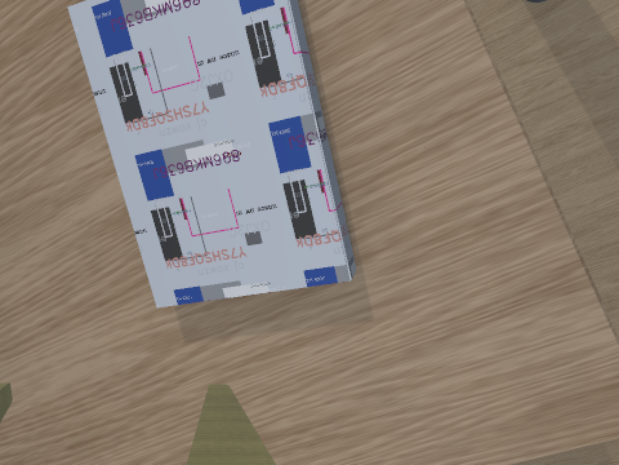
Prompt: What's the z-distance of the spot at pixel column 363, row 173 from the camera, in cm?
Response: 36.7 cm.

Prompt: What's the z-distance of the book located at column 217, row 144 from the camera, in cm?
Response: 36.0 cm.

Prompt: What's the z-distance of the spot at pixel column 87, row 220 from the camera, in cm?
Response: 42.3 cm.

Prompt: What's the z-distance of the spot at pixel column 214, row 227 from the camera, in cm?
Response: 37.6 cm.

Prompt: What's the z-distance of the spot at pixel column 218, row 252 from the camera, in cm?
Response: 38.0 cm.

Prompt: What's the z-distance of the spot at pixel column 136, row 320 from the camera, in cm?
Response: 43.7 cm.

